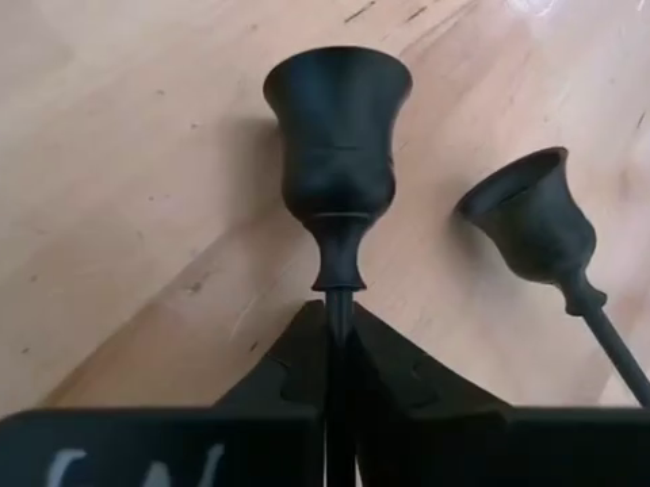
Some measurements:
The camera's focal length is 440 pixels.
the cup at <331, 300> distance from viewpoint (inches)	3.6
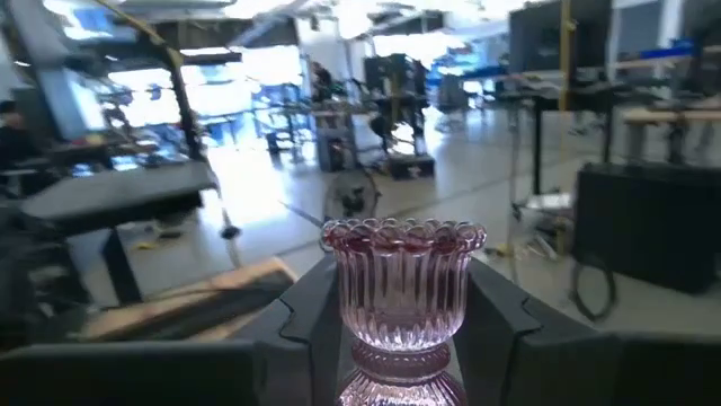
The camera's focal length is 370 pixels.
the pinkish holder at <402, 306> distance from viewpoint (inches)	3.3
